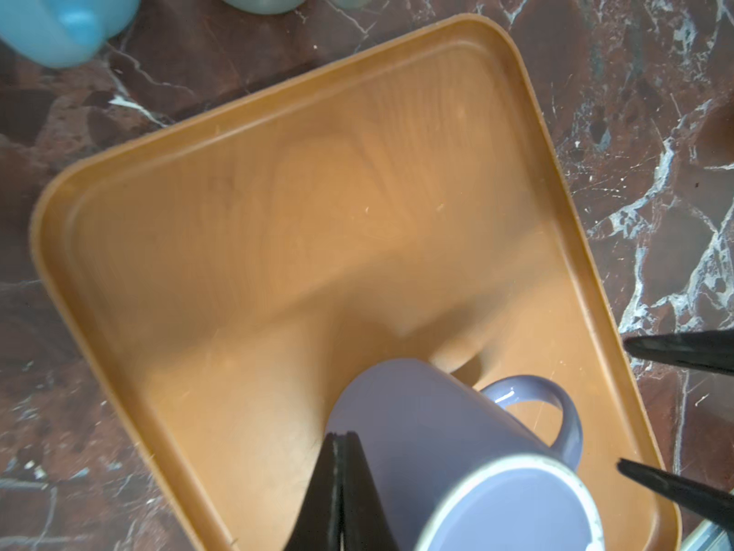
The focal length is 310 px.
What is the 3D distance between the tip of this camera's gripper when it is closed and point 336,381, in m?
0.077

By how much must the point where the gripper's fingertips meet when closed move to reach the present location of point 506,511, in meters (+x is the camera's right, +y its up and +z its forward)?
(0.052, -0.019, 0.008)

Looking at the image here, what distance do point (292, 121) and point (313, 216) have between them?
0.047 metres

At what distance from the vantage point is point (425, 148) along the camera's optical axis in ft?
0.609

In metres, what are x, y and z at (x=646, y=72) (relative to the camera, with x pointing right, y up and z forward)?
(0.207, 0.142, 0.249)

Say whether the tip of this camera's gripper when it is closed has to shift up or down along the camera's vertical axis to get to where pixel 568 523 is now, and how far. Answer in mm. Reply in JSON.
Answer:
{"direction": "down", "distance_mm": 27}

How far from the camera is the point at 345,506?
6.6 centimetres

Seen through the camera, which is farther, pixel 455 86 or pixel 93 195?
pixel 455 86

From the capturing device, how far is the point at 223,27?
15.1 cm

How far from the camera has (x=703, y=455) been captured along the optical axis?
27.6 cm

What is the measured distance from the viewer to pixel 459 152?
7.60 inches

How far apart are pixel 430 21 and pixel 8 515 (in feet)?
1.052

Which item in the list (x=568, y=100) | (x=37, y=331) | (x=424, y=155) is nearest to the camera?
(x=37, y=331)

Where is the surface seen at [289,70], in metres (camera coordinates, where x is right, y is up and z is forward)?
(-0.042, 0.103, 0.163)

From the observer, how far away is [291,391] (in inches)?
6.38

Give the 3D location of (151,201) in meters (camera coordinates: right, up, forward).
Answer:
(-0.103, 0.033, 0.139)

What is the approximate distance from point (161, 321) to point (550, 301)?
0.768ft

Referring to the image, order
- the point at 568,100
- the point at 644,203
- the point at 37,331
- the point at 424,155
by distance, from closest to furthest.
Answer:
1. the point at 37,331
2. the point at 424,155
3. the point at 568,100
4. the point at 644,203

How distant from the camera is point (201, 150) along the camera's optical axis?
0.146 m

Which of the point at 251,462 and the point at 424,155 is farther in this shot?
the point at 424,155

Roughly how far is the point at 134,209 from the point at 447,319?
17.6cm

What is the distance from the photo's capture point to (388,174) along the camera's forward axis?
0.178m

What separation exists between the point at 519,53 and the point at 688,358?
0.187 metres

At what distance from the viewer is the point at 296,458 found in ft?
0.536

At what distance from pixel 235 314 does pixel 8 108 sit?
0.130m

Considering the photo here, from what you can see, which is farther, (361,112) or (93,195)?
(361,112)

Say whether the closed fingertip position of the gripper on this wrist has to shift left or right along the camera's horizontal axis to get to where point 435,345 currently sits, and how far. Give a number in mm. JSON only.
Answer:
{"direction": "right", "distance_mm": 49}
